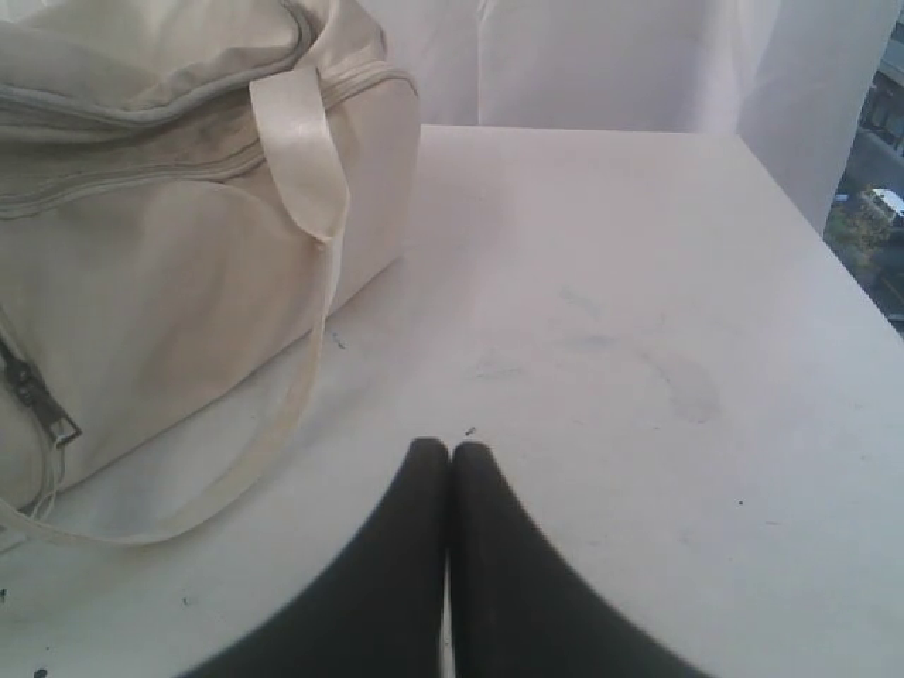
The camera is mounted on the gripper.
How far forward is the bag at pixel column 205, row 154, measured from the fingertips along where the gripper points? Approximately 8.5 in
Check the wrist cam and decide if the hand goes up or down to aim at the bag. Up
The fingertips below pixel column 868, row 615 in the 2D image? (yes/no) No
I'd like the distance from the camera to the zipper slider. Approximately 10.5 in
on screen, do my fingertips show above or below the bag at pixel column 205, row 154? Below
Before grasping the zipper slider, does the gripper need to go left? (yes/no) Yes
